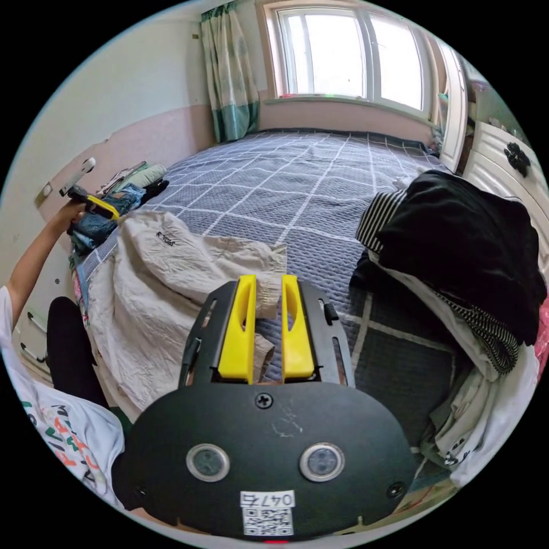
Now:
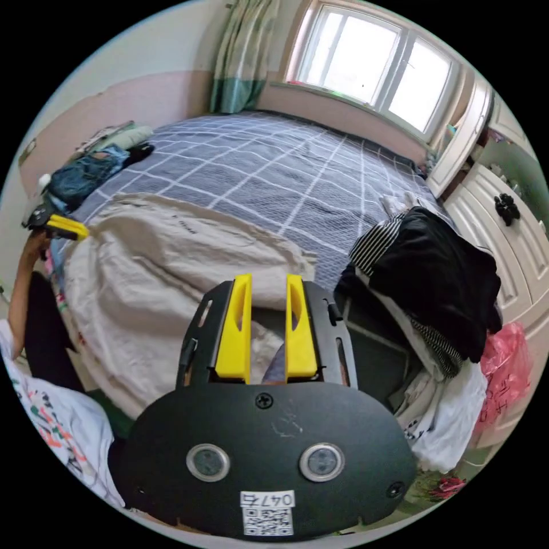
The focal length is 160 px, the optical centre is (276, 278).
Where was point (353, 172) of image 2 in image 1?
[361, 164]
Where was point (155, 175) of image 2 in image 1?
[168, 205]
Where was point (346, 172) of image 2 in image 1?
[354, 166]
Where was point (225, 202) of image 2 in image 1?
[229, 216]
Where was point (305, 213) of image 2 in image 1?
[311, 211]
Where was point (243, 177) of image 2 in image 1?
[247, 191]
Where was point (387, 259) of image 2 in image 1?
[394, 221]
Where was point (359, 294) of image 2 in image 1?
[380, 285]
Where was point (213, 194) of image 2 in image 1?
[219, 211]
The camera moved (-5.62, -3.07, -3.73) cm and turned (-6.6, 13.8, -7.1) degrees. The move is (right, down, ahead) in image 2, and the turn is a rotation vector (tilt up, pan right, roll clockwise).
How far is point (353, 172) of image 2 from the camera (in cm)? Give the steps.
In image 1: (361, 164)
Lens distortion: too large to triangulate
Estimated depth ≈ 62.9 cm
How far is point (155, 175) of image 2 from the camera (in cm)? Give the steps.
In image 1: (168, 205)
Lens distortion: too large to triangulate
Estimated depth ≈ 38.5 cm
